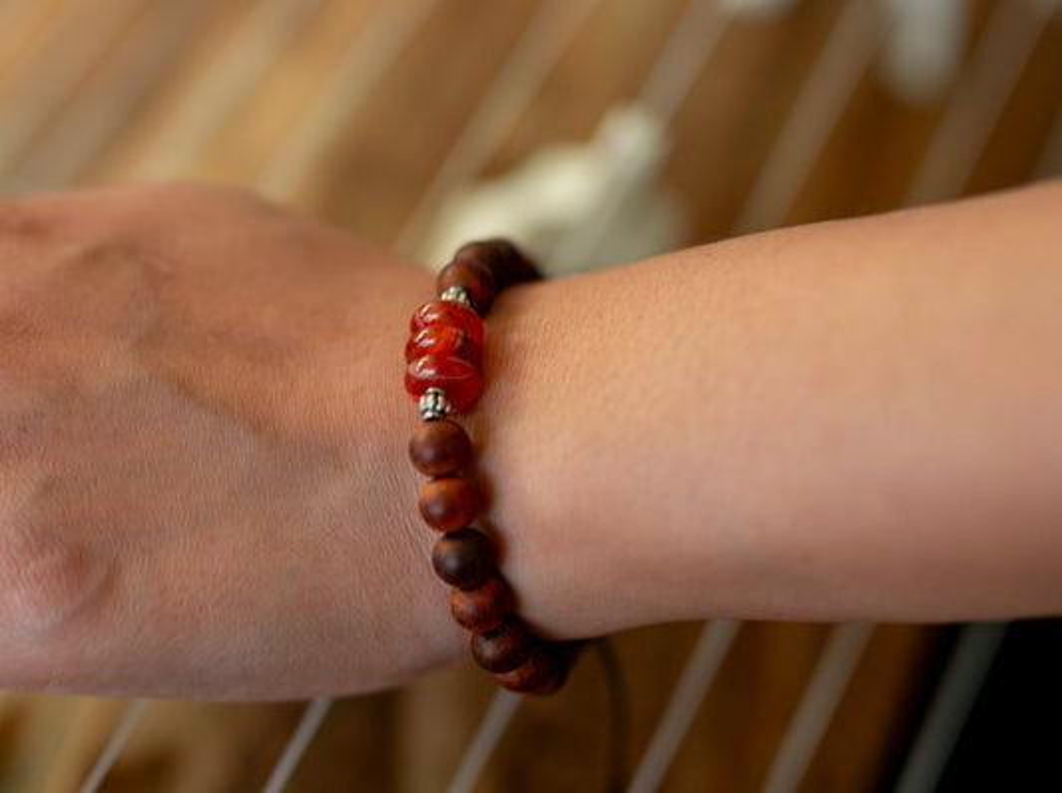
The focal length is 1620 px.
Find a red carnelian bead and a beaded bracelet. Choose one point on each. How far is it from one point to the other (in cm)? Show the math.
Red carnelian bead: pixel (445, 379), depth ≈ 23.0 cm
Beaded bracelet: pixel (453, 459), depth ≈ 22.7 cm
Difference across the image ≈ 1.1 cm
Depth difference = 23.0 − 22.7 = 0.3 cm
Distance = √(difference across the image² + depth difference²) = √(1.1² + 0.3²) = 1.1 cm
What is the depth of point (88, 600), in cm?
23.1
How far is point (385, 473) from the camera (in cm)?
23.9
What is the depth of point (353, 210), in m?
0.334
